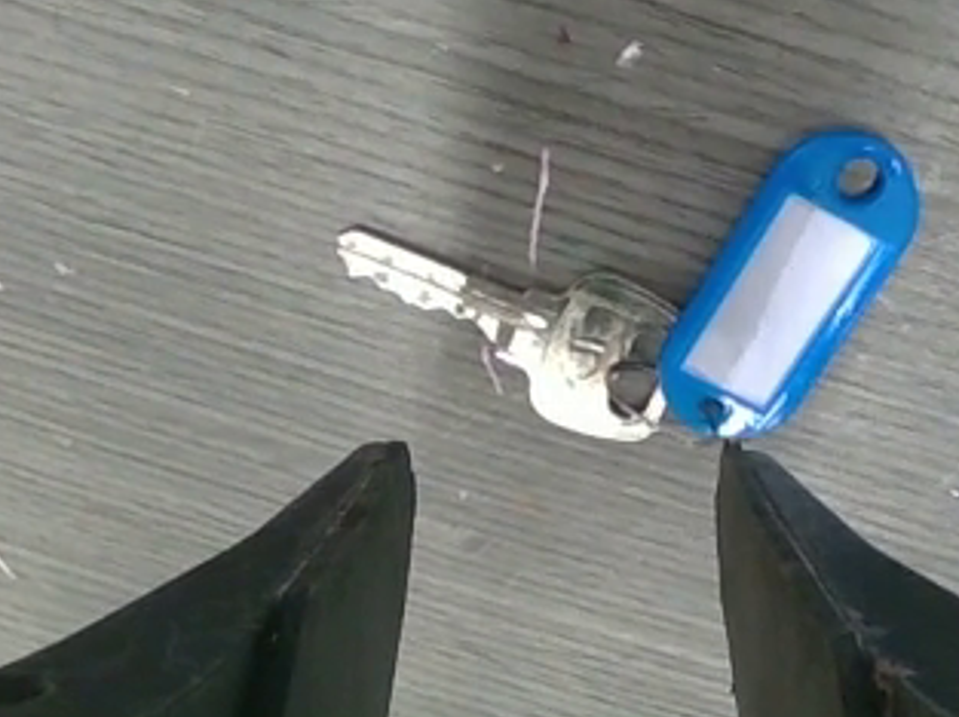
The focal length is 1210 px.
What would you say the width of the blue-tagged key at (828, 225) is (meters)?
~0.021 meters
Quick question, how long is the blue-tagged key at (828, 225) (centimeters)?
~4.8 centimeters
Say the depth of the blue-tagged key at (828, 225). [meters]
~0.162 meters
